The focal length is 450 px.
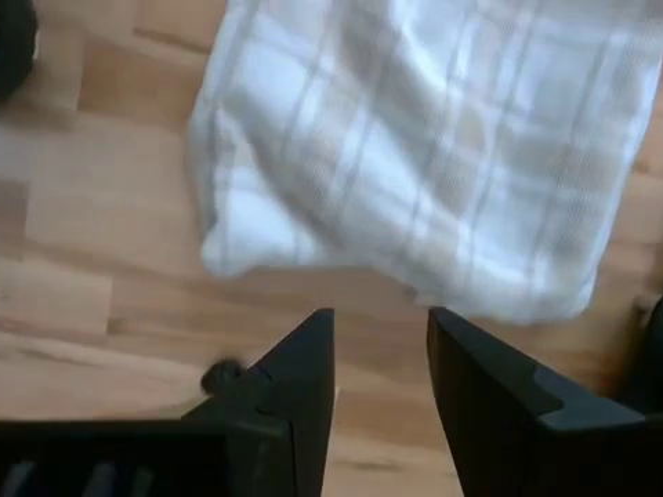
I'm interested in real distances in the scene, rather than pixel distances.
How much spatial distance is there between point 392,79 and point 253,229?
9.9 centimetres

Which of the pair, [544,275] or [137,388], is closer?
[544,275]

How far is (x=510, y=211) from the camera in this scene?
9.28 inches

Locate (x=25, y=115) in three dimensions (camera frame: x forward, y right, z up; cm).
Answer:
(23.8, -16.1, 7.0)

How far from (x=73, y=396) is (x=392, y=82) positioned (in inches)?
10.09

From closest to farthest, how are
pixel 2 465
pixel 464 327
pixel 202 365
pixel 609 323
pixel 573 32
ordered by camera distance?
pixel 2 465 → pixel 464 327 → pixel 573 32 → pixel 202 365 → pixel 609 323

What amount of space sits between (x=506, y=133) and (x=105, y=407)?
277 mm

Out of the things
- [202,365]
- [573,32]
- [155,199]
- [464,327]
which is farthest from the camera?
[202,365]

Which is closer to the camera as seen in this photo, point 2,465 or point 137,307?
point 2,465

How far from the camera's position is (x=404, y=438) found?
29.9 cm

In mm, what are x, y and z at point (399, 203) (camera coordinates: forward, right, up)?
(221, 34, 22)

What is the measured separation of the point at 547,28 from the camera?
217 mm

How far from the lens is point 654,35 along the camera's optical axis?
22.2 cm

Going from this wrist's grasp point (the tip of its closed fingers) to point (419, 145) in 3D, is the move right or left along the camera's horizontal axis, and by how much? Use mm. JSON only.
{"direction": "right", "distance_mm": 31}

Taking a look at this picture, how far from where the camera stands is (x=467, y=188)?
0.758ft

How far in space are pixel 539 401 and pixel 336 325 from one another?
0.220 m

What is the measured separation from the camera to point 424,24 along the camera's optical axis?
0.213 m

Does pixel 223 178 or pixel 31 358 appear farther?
pixel 31 358

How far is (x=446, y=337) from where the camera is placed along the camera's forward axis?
0.286 ft

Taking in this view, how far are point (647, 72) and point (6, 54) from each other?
300mm

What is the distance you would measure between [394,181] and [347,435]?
0.569 ft

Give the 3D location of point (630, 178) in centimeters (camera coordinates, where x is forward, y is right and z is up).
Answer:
(27.5, 18.8, 4.4)

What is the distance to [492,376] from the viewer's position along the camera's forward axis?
6.9cm

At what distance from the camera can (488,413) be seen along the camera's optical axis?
7.0 centimetres

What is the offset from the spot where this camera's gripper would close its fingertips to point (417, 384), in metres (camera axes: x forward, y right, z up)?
(0.182, 0.043, -0.070)

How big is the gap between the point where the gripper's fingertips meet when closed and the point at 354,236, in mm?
118

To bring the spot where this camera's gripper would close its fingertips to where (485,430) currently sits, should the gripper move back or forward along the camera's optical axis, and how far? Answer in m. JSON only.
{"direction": "back", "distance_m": 0.037}
